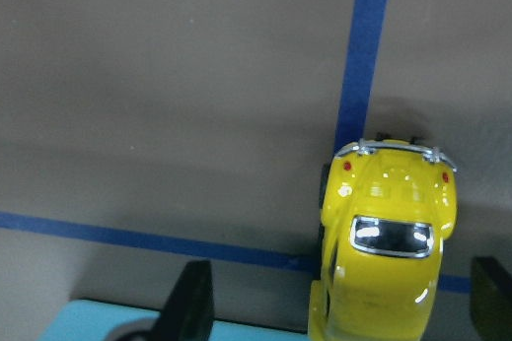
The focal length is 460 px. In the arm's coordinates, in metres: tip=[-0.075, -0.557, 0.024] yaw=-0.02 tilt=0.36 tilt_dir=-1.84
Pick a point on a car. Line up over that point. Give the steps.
Car: at (387, 189)
Spot straight below the gripper: (338, 271)
Error right in the image ≈ 0.015 m
Error up in the image ≈ 0.034 m
Image right, in the arm's axes = (cos(yaw), sin(yaw)) = (cos(-0.02), sin(-0.02)) = (1.000, -0.020)
Image up, in the arm's axes = (-sin(yaw), cos(yaw)) = (0.020, 1.000)
Move = error right × image right + error up × image up = 0.015 × (1.000, -0.020) + 0.034 × (0.020, 1.000) = (0.016, 0.034) m
Target = tip + move = (-0.075, -0.557) + (0.016, 0.034) = (-0.059, -0.523) m
Distance to move = √(0.016² + 0.034²) = 0.038 m
Lined up before moving (within 0.02 m)? 0.038 ≥ 0.02, so no
